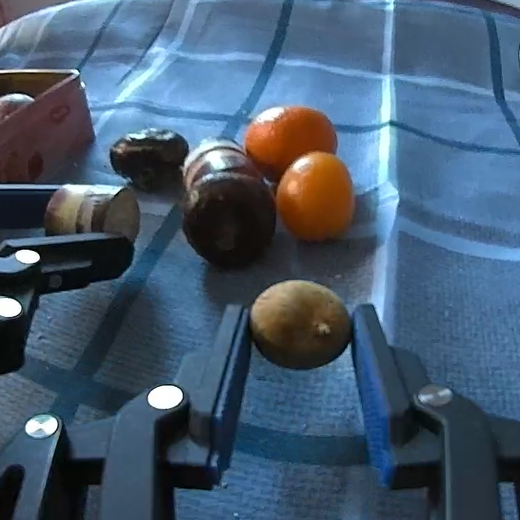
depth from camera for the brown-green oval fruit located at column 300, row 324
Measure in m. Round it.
0.11 meters
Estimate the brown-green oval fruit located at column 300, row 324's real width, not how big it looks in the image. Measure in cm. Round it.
3 centimeters
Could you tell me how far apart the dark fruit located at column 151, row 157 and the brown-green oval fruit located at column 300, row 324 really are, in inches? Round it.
5 inches
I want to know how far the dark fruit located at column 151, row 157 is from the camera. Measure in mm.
209 millimeters
